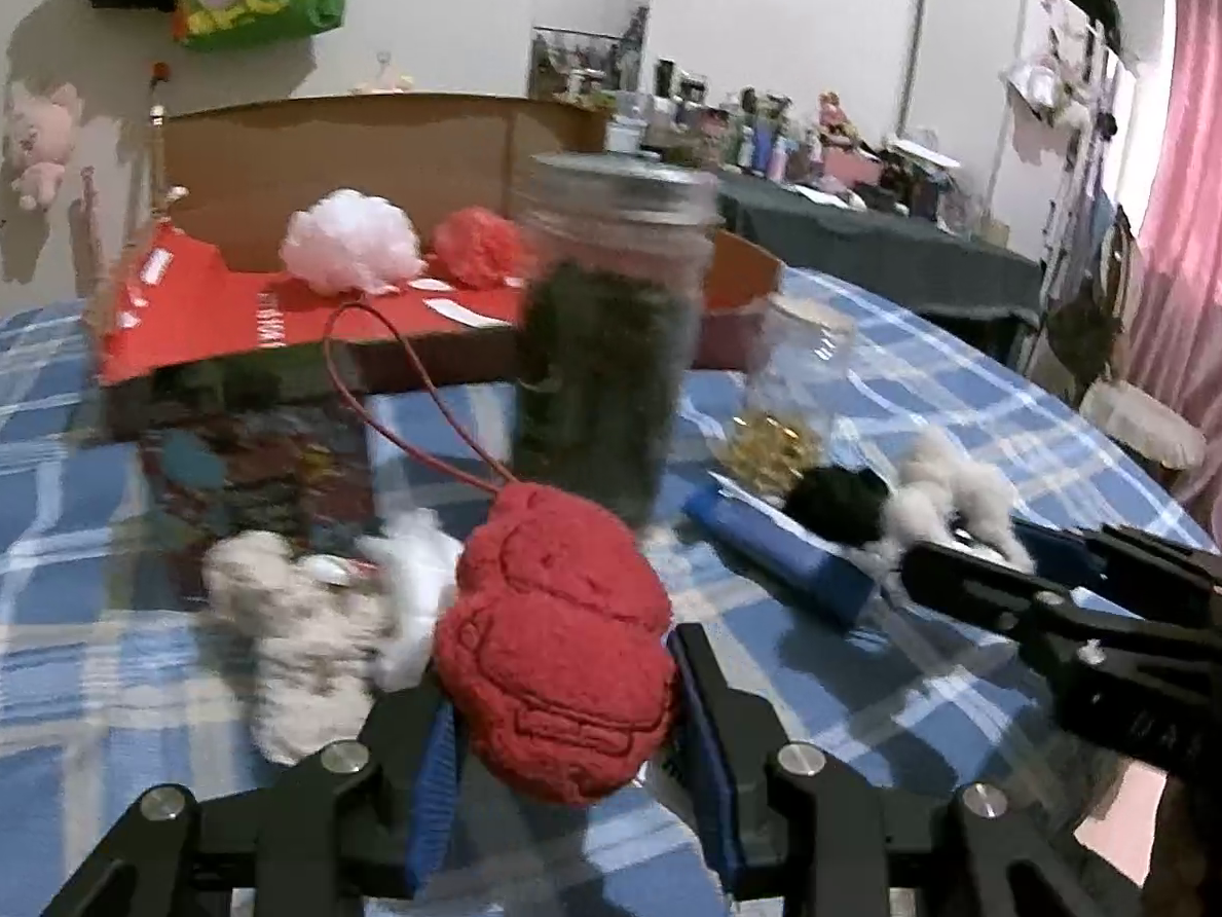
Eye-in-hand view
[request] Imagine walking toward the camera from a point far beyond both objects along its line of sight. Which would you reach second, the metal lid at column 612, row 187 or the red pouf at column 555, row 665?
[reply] the red pouf
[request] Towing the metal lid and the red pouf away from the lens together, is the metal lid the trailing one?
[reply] no
